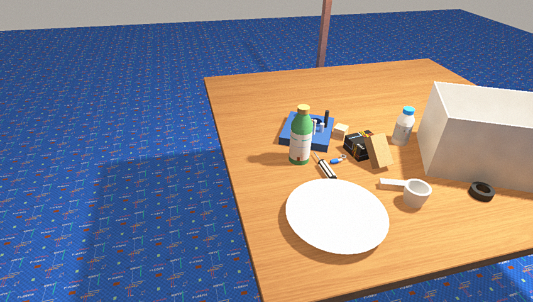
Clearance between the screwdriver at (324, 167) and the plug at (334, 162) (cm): 1.6
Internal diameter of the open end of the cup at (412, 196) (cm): 4.8
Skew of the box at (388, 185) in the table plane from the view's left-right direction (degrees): 8
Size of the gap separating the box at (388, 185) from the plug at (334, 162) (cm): 11.2
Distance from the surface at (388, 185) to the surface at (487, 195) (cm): 22.3
